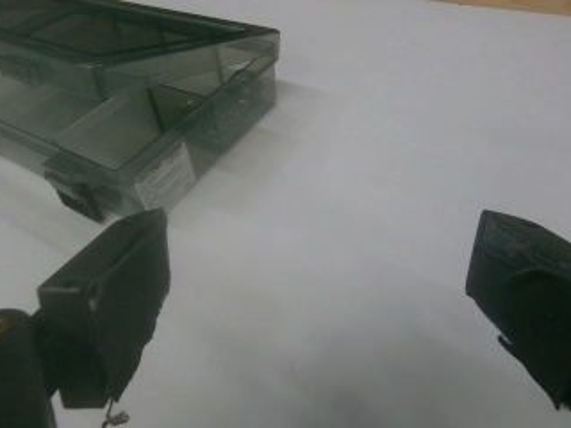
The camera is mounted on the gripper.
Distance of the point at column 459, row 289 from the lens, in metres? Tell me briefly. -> In this image, the depth of the point at column 459, row 289 is roughly 0.165m.
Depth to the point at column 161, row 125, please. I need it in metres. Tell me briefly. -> The camera is separated from the point at column 161, row 125 by 0.237m.
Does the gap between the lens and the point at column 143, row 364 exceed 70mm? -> Yes.
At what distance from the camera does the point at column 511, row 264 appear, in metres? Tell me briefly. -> From the viewpoint of this photo, the point at column 511, row 264 is 0.081m away.
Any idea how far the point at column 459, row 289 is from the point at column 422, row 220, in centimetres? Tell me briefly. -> The point at column 459, row 289 and the point at column 422, row 220 are 3.9cm apart.
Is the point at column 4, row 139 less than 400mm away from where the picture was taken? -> Yes.
